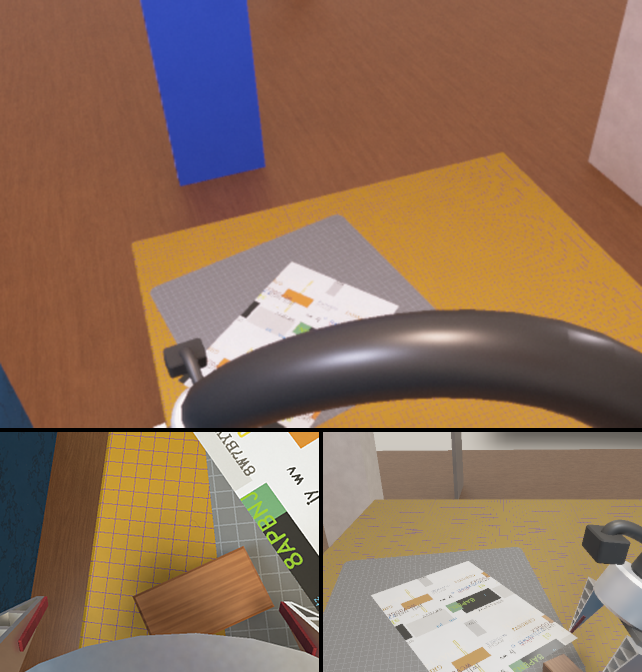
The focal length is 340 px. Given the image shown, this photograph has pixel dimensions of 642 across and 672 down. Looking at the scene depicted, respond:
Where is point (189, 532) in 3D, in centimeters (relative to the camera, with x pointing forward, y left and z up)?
(20.3, -1.7, 1.1)

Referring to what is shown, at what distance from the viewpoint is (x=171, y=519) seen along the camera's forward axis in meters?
0.205

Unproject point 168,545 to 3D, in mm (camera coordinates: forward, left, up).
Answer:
(202, -5, 4)

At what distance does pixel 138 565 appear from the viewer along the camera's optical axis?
7.86 inches

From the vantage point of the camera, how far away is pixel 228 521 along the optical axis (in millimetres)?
204

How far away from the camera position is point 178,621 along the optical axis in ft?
0.559

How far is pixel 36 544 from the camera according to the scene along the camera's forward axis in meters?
0.863

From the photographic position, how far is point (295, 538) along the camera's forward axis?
20.1 cm

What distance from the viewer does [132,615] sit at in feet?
0.637

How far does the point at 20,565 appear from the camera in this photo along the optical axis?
0.778m

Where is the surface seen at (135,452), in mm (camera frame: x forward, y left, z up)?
(213, 16, 62)

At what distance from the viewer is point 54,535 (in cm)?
88.8
